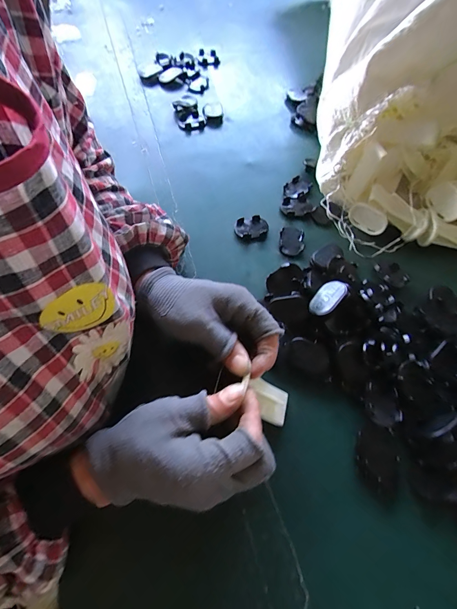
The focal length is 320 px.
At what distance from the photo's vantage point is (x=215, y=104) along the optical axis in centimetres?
51.9

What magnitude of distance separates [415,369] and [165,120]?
492 mm

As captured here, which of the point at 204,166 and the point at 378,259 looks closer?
the point at 378,259

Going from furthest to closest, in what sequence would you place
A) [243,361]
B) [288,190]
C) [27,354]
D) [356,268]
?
[288,190], [356,268], [243,361], [27,354]

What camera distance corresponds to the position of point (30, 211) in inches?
4.70

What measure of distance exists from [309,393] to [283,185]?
11.25 inches

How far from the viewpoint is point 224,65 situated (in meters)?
0.603

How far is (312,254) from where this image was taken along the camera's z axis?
1.256 feet

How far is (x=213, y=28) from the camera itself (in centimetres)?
67.4

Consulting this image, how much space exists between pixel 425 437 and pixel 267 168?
0.381 m

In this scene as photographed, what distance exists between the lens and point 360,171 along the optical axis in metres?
0.400

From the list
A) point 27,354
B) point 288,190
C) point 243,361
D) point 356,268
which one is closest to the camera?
point 27,354

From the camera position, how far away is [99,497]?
0.228m

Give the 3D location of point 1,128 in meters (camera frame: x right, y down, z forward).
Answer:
(-0.090, -0.070, 0.129)

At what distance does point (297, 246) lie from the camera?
1.305 ft

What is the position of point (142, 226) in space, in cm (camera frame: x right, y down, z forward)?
(-7.8, -7.0, 29.2)

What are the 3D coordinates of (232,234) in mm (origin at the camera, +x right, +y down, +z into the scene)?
(5, -87, 404)

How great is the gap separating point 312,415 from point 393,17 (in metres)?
0.434

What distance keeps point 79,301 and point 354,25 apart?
483mm

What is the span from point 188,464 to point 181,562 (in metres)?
0.115

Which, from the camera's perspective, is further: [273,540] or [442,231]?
[442,231]

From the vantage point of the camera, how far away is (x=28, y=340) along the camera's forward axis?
169 mm

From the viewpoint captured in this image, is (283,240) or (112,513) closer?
(112,513)
